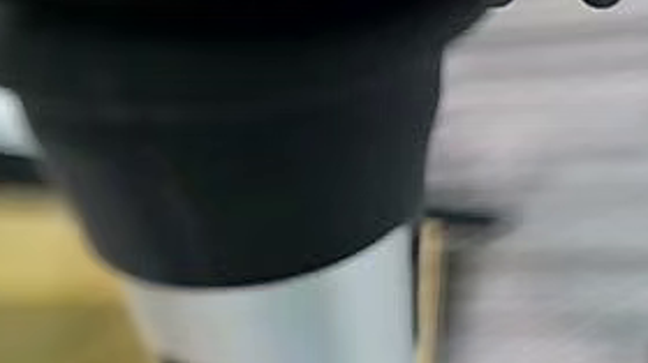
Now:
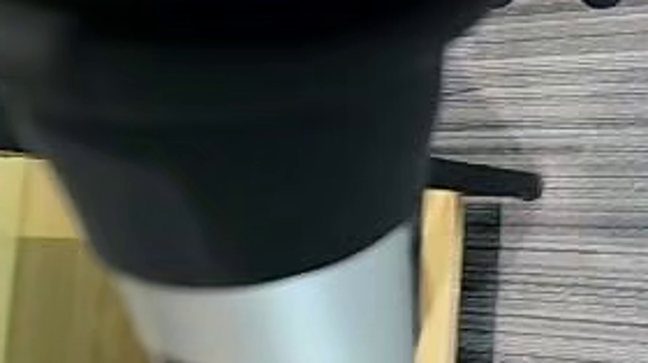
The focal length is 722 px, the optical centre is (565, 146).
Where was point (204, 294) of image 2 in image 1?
on the gripper
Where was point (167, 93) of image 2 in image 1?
on the gripper
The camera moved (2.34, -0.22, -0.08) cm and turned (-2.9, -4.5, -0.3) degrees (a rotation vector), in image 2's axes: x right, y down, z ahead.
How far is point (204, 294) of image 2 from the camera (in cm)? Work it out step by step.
In image 1: it moves with the camera, so can't triangulate
Depth: about 6.9 cm
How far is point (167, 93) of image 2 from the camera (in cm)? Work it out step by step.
In image 1: it moves with the camera, so can't triangulate
Depth: about 5.4 cm
